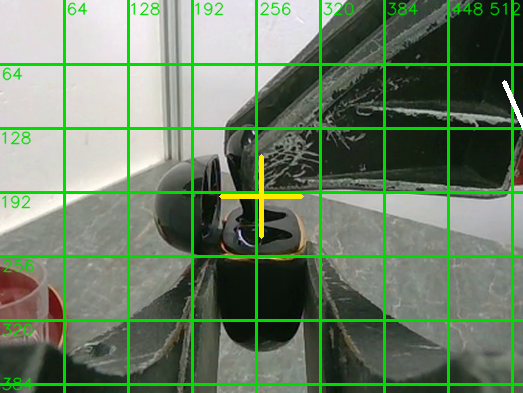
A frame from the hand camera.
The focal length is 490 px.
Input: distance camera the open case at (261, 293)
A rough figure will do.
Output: 0.12 m
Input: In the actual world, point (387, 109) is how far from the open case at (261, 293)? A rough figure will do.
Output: 0.06 m
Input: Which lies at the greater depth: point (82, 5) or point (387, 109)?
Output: Point (82, 5)
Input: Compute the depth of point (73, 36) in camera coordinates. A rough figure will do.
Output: 0.77 m
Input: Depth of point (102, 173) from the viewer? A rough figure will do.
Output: 0.89 m
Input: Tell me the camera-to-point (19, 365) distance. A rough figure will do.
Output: 0.03 m
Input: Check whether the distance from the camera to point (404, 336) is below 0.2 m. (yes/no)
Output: Yes
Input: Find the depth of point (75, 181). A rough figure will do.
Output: 0.84 m
